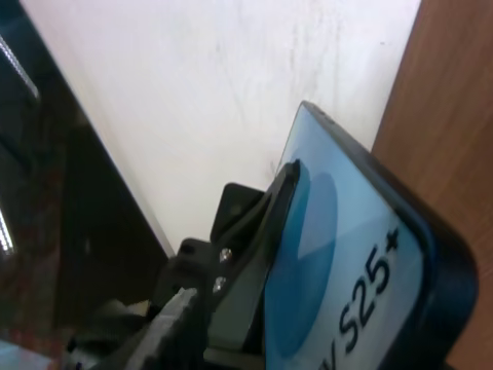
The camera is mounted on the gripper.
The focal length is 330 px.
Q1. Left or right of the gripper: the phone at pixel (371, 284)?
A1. right

